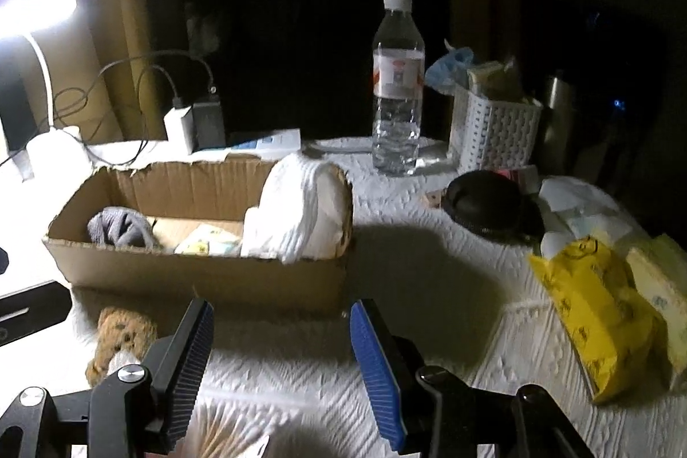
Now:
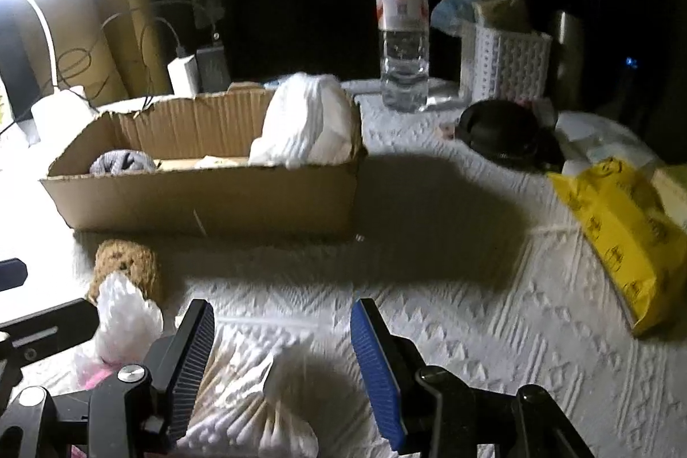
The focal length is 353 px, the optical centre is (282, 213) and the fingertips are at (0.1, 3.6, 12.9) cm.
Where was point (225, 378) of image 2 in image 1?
[226, 450]
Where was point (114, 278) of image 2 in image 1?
[121, 354]
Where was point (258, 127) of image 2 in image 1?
[253, 197]
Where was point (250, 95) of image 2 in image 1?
[246, 165]
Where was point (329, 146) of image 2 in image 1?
[322, 235]
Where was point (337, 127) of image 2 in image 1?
[330, 210]
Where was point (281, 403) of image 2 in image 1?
out of view
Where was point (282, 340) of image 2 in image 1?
[275, 419]
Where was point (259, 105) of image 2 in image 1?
[254, 175]
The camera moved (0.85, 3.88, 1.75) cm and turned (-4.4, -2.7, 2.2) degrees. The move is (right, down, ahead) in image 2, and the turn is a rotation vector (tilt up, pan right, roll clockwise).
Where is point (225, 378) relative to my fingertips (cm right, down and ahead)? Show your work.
Same point in image 1: (226, 450)
Lens distortion: too large to triangulate
Depth ≈ 14.7 cm
Right of the camera ≈ -2.6 cm
Down from the camera ≈ 7.5 cm
Offset = (right, down, depth) − fingertips = (-2.6, 7.5, 14.7) − (0.1, 3.6, 12.9) = (-2.7, 3.9, 1.8) cm
Between the fingers? no
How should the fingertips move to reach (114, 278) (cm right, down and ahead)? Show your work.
Same point in image 1: (121, 354)
Lens distortion: too large to triangulate
Depth ≈ 16.9 cm
Right of the camera ≈ -8.9 cm
Down from the camera ≈ 3.4 cm
Offset = (right, down, depth) − fingertips = (-8.9, 3.4, 16.9) − (0.1, 3.6, 12.9) = (-9.0, -0.2, 4.0) cm
Between the fingers? no
